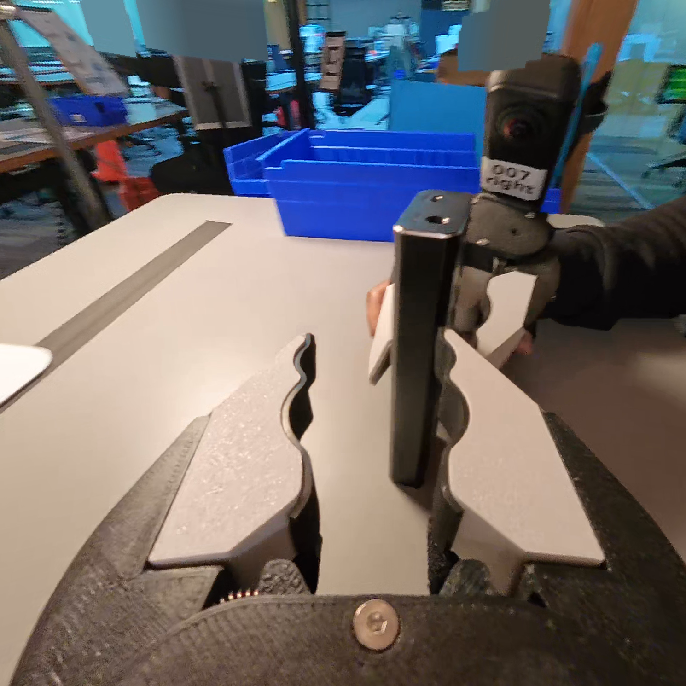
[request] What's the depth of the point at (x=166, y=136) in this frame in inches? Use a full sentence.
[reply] The point at (x=166, y=136) is at a depth of 209.1 inches.
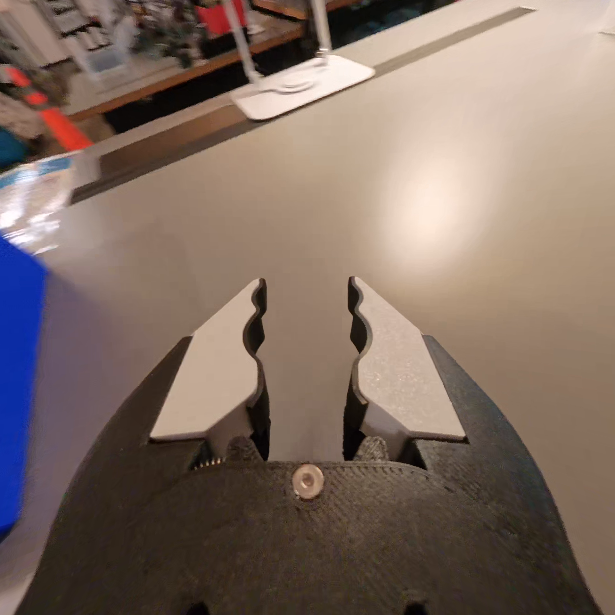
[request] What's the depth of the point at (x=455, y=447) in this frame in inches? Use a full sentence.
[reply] The point at (x=455, y=447) is at a depth of 2.4 inches.
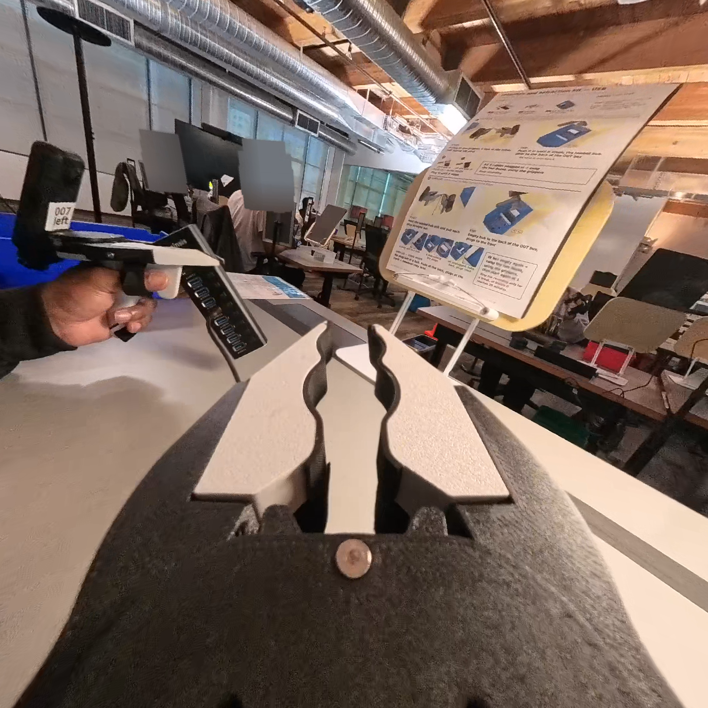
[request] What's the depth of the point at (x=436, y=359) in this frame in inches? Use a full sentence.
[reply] The point at (x=436, y=359) is at a depth of 86.5 inches.
